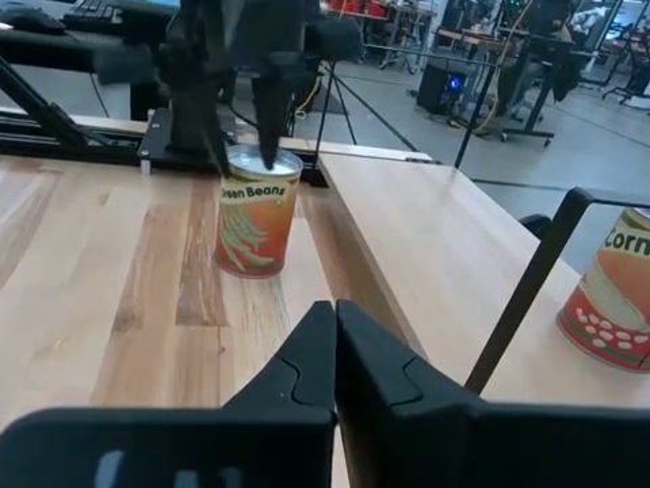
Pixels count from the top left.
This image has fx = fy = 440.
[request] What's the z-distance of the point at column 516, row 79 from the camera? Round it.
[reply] 403 centimetres.
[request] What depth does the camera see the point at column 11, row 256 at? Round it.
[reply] 34 centimetres.
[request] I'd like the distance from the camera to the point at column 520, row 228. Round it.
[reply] 49 centimetres.
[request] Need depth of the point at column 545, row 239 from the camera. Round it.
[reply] 19 centimetres.
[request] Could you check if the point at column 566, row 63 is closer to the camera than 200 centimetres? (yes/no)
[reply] No.
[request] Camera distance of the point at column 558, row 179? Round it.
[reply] 337 centimetres.
